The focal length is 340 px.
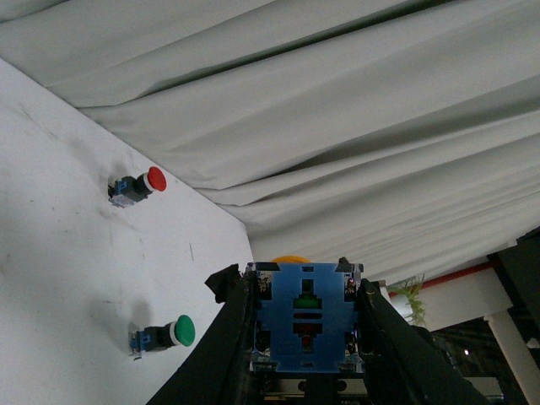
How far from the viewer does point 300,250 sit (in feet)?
3.35

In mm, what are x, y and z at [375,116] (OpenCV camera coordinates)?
(189, -164, 603)

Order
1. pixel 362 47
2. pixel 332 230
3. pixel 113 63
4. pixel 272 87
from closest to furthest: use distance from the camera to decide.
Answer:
1. pixel 113 63
2. pixel 362 47
3. pixel 272 87
4. pixel 332 230

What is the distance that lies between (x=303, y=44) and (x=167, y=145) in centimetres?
28.2

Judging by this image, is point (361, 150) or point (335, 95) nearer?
point (335, 95)

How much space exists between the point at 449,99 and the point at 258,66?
37.5 centimetres

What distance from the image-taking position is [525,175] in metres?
1.01

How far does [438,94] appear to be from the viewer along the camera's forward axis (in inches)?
22.97

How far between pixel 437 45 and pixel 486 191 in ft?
2.36

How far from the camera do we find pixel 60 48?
35.5 cm

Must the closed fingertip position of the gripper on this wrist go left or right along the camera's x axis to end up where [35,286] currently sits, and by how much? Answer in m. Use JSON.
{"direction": "left", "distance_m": 0.232}

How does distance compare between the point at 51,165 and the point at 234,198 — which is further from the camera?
the point at 234,198

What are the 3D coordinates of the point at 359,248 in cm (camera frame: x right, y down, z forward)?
(32.2, 14.9, 121.7)

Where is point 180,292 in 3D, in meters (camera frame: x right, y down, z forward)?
(-0.147, 0.140, 0.555)

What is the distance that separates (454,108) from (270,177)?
395mm

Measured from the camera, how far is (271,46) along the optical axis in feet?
1.32

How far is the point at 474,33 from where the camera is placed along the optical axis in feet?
1.58

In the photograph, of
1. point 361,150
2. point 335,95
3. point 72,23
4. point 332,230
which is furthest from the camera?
point 332,230

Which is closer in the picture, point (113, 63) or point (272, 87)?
point (113, 63)

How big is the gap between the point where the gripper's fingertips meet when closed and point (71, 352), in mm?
328

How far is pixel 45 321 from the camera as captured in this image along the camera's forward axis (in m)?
0.31

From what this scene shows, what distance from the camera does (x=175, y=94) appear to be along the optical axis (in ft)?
1.47

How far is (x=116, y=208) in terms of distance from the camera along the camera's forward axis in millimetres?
473

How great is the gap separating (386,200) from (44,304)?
0.83 m

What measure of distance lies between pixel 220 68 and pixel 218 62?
0.064 ft

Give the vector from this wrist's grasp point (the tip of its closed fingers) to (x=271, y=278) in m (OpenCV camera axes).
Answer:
(-0.008, -0.002, -0.007)

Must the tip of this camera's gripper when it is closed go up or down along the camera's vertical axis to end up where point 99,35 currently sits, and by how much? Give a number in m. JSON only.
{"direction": "up", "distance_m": 0.197}
